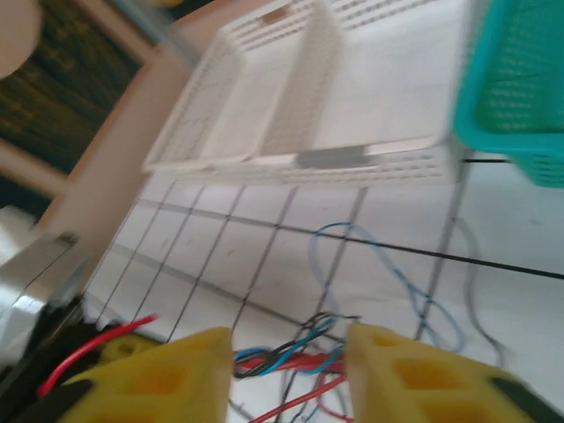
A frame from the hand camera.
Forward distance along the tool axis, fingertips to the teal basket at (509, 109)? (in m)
The teal basket at (509, 109) lies ahead of the gripper tips, along the gripper axis, by 0.210 meters.
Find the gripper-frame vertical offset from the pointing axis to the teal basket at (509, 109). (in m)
The up/down offset of the teal basket at (509, 109) from the tool axis, in gripper coordinates, is 0.026 meters up.
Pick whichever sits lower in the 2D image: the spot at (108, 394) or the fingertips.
In the 2D image, the spot at (108, 394) appears lower than the fingertips.
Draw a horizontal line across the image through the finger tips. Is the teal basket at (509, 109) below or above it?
In the image, the teal basket at (509, 109) is above the finger tips.
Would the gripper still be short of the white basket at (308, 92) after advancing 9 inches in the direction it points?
yep
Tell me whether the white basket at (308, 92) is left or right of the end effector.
From the hand's current position, the white basket at (308, 92) is to the right.
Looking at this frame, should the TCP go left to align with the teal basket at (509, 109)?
nope
